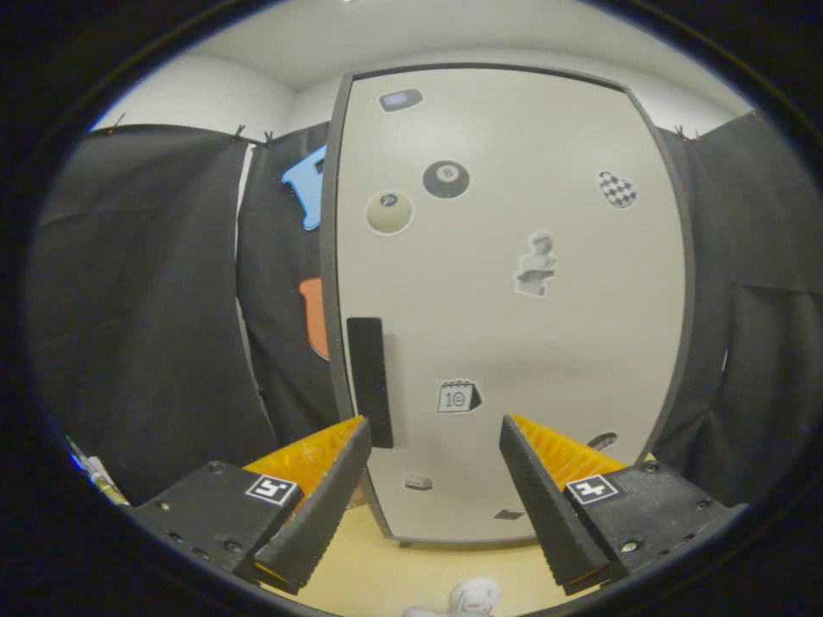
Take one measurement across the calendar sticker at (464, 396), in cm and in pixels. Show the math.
Physical size ≈ 4.2 cm
Edge pixels: (437, 396), (480, 396)
Size in the image = 480 - 437 = 43 px
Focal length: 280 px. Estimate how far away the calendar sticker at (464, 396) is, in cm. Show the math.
Depth = focal length × physical size / size in the image = 280 × 4.2 / 43 = 27.3 cm
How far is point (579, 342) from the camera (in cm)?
23.8
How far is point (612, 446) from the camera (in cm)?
25.4
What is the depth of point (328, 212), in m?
0.253
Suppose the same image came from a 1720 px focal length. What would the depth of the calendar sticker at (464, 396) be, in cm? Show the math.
Depth = focal length × physical size / size in the image = 1720 × 4.2 / 43 = 168.0 cm
